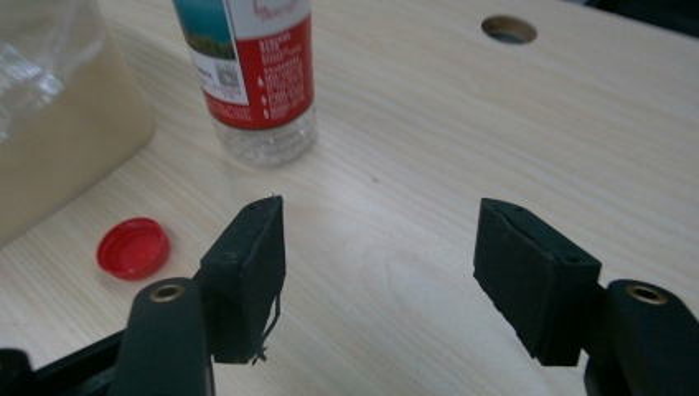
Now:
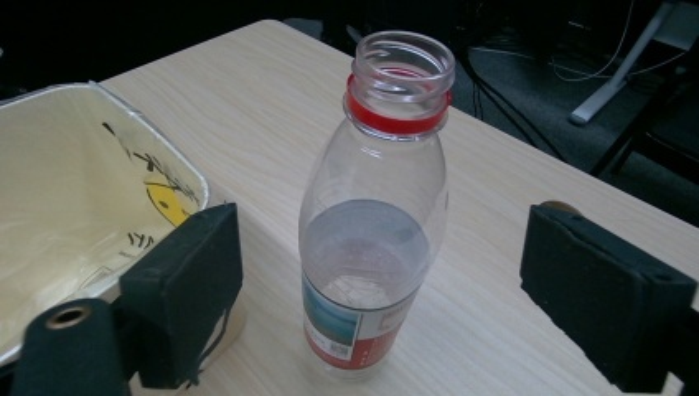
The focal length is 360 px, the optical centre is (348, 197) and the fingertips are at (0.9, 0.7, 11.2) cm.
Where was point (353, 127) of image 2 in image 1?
out of view
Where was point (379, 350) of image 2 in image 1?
[280, 87]
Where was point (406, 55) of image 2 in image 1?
out of view
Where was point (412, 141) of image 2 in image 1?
out of view
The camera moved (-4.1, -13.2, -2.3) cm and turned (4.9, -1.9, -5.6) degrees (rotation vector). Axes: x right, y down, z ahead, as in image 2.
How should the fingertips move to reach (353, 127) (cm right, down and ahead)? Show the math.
In image 1: out of view, so can't triangulate
Estimated depth ≈ 12.5 cm
Right of the camera = (x − centre x) × depth ÷ focal length = (353 − 348) × 12.5 ÷ 360 = 0.2 cm
Down from the camera = (y − centre y) × depth ÷ focal length = (127 − 197) × 12.5 ÷ 360 = -2.4 cm
From the fingertips = (right, down, depth) − fingertips = (0.2, -2.4, 12.5) − (0.9, 0.7, 11.2) = (-0.7, -3.1, 1.3) cm
Is that point where the fingertips would close? no
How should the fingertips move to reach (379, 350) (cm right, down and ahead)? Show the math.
In image 1: (280, 87)
Lens distortion: small
With the camera's turn undone = (280, 87) rotated by (-4.9, 1.9, 5.6) degrees = (303, 115)
Disparity in y = 115 − 350 = -235 px
Pixels from centre = 115 − 197 = -82 px
Depth = (focal length × move down − pixels from centre × move ahead) ÷ disparity = (360 × (-13.2) − (-82) × (-2.3)) ÷ (-235) = (-4752 − 188.6) ÷ (-235) = -4940.6 ÷ (-235) = 21.0 cm
Right of the camera = (x − centre x) × depth ÷ focal length = (379 − 348) × 21.0 ÷ 360 = 1.8 cm
Down from the camera = (y − centre y) × depth ÷ focal length = (350 − 197) × 21.0 ÷ 360 = 8.9 cm
From the fingertips = (right, down, depth) − fingertips = (1.8, 8.9, 21.0) − (0.9, 0.7, 11.2) = (0.9, 8.2, 9.8) cm
Is that point where the fingertips would close? no
